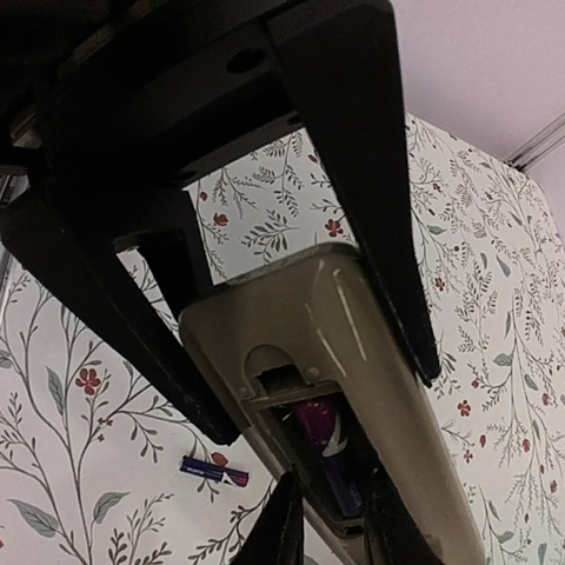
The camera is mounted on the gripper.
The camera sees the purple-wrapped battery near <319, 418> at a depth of 8 centimeters.
